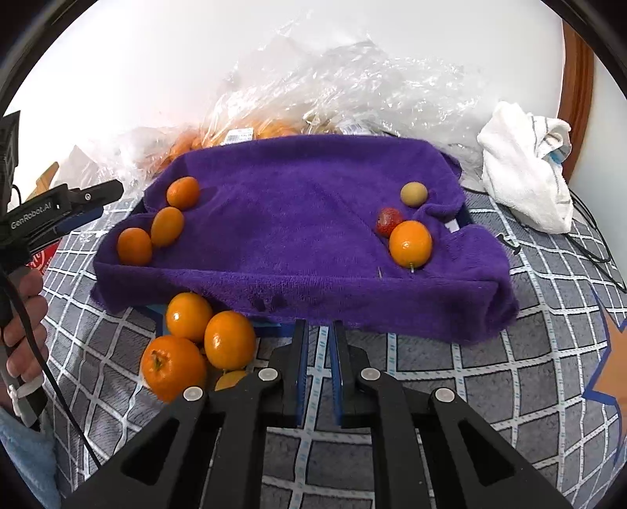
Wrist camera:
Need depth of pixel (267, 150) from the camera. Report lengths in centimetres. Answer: 26.6 centimetres
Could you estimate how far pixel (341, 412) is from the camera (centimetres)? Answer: 6.4 centimetres
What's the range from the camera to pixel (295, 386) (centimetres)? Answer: 7.9 centimetres
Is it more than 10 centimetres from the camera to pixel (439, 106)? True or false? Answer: true
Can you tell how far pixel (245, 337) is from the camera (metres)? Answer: 0.127 metres
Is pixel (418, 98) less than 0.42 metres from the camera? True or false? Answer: true
